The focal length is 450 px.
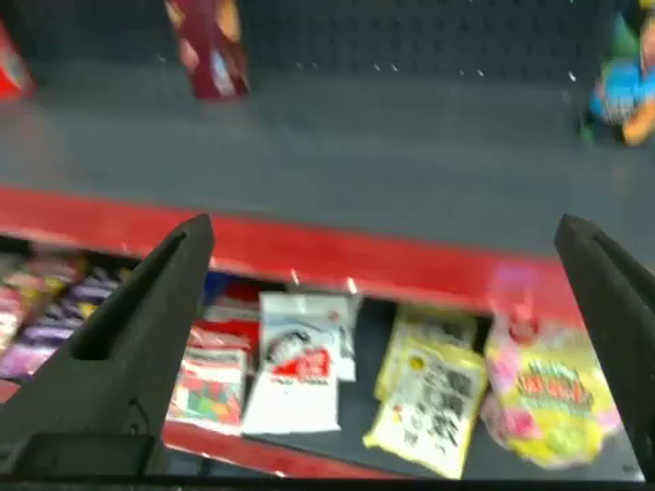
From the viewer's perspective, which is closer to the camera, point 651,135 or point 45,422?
point 45,422

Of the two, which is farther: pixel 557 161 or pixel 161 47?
pixel 161 47

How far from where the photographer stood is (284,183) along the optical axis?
35.9cm

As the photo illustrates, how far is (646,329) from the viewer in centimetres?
8.1

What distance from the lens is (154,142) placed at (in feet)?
1.417

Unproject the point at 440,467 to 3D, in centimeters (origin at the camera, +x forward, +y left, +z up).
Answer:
(58.2, -14.8, -29.0)

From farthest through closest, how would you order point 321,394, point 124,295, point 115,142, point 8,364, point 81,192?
1. point 8,364
2. point 321,394
3. point 115,142
4. point 81,192
5. point 124,295

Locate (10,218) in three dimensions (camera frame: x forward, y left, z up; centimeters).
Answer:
(38.3, 26.0, 2.2)

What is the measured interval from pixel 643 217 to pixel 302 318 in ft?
1.706

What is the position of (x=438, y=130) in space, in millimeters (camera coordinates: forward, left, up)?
(421, -106, 109)

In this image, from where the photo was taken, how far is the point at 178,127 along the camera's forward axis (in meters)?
0.458

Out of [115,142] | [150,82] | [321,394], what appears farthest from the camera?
[321,394]

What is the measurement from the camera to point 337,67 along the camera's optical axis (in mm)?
550

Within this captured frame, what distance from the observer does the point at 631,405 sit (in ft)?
0.287

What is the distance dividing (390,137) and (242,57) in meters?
0.195

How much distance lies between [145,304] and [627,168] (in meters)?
0.388

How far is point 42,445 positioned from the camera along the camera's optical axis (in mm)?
63

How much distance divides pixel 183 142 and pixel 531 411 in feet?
1.669

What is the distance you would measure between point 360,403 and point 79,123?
0.509 metres

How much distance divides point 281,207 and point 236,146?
0.117 meters

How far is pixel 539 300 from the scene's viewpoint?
283mm

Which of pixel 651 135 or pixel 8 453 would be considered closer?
pixel 8 453

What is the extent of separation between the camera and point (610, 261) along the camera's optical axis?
0.100 meters
